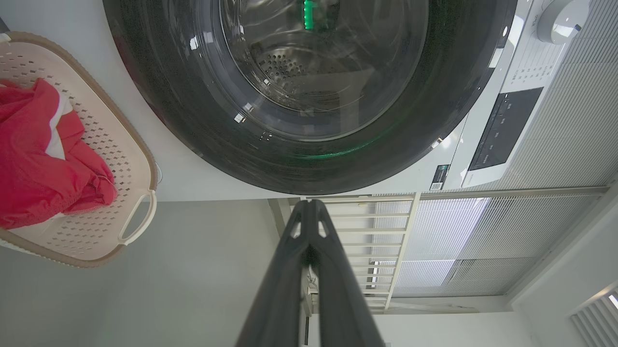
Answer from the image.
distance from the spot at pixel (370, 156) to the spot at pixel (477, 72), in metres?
0.177 metres.
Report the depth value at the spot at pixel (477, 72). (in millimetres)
284 millimetres.
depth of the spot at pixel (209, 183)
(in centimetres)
46.4 centimetres.
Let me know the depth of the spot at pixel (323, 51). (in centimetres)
34.0 centimetres.
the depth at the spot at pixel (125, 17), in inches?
10.3 inches.
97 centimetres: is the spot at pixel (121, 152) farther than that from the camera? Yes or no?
No.
